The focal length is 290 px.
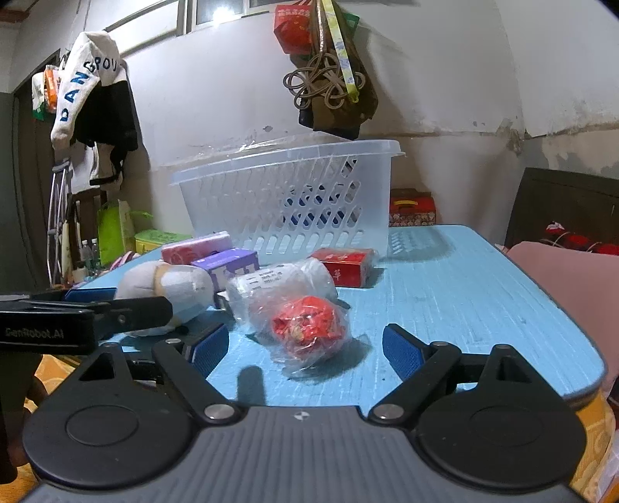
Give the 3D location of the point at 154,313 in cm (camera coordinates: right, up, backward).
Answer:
(-8.7, -3.2, -14.8)

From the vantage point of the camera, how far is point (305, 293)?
0.190 meters

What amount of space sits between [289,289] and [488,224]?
128.7 cm

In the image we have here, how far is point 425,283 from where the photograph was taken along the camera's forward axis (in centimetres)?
24.2

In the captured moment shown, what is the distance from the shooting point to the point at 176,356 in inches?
3.19

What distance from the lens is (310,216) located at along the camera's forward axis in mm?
304

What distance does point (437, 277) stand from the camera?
0.820 ft

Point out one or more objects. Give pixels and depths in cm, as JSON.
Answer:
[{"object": "basket", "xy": [294, 201], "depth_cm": 30.0}]

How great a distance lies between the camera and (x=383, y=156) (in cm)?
26.7

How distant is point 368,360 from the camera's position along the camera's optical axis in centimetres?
15.5

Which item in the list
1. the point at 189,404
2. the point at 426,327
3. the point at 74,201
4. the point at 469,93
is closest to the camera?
the point at 189,404

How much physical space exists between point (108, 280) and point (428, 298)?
0.430 metres

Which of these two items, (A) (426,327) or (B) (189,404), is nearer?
(B) (189,404)

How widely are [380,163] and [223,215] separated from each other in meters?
0.186

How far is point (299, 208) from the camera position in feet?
0.994

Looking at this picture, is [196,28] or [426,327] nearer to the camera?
[426,327]

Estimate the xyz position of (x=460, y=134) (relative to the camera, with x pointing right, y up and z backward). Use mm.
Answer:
(674, 536, -1035)

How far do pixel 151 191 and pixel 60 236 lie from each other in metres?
0.716
